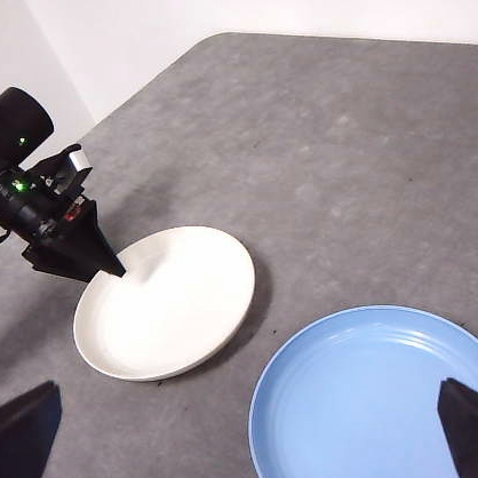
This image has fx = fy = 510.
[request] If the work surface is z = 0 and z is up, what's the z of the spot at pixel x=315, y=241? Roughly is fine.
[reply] ~0 millimetres
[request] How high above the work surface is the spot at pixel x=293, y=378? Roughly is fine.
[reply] ~15 millimetres
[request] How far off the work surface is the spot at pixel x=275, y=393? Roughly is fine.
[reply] ~18 millimetres
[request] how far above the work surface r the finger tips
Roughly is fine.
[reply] ~290 millimetres
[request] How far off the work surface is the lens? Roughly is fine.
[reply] ~397 millimetres
